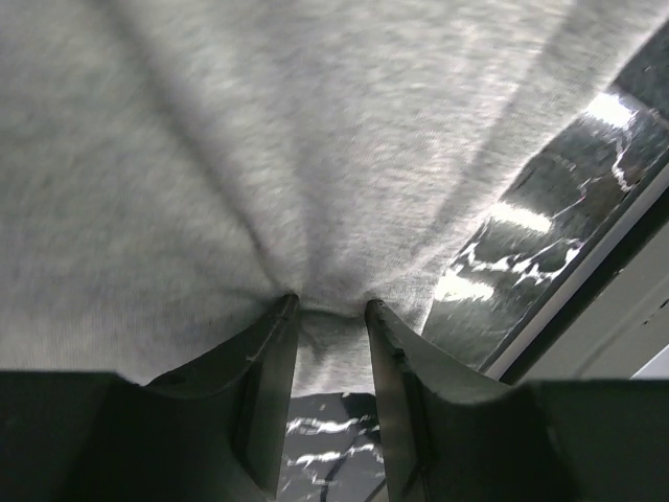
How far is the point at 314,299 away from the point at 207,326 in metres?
0.041

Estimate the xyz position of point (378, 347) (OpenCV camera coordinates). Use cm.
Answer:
(1.4, 3.0, 13.2)

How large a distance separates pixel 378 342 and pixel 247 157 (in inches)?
2.77

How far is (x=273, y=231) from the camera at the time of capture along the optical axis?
135 millimetres

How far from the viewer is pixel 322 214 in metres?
0.135

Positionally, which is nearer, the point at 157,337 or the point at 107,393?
the point at 107,393

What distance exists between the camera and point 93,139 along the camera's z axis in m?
0.108

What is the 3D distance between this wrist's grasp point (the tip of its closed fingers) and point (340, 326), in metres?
0.021

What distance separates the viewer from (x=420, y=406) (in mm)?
71

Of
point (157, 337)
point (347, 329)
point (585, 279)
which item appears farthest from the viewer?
point (585, 279)

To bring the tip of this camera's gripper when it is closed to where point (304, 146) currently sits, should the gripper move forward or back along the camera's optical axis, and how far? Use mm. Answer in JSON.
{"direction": "back", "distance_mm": 27}

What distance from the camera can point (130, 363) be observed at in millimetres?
151

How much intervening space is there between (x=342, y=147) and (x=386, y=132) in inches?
0.57

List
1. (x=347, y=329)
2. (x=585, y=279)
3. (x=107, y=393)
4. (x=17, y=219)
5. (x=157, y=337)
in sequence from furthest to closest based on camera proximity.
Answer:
(x=585, y=279) → (x=347, y=329) → (x=157, y=337) → (x=17, y=219) → (x=107, y=393)

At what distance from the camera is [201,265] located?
0.450 ft

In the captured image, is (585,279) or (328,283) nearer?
(328,283)

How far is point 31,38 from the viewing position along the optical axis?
91 mm

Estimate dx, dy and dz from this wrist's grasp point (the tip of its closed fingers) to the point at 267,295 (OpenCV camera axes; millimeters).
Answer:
(-24, -4, 2)

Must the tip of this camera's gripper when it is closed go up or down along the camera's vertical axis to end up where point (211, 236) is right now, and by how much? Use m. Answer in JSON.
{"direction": "up", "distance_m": 0.025}

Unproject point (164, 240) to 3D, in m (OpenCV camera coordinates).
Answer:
(-0.054, -0.005, 0.129)

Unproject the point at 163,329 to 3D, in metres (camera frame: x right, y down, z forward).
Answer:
(-0.062, 0.027, 0.147)

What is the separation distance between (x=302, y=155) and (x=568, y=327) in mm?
209

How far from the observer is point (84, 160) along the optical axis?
0.362ft

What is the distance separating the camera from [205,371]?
0.258 feet

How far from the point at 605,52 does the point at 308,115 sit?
98 mm

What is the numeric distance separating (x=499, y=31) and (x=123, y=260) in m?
0.134

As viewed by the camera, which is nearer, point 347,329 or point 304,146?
point 304,146
